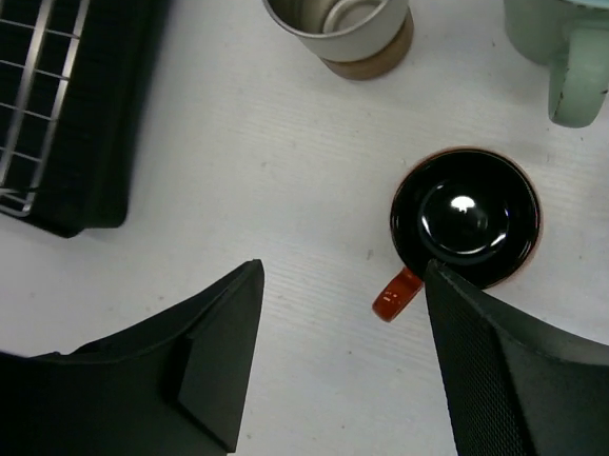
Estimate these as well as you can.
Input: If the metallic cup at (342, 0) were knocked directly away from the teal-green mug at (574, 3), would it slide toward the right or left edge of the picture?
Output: Left
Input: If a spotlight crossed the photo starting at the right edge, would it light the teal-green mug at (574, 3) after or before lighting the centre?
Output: Before
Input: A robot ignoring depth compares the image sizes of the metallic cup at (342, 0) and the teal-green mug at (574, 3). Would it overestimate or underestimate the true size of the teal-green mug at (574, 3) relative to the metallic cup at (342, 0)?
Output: Overestimate
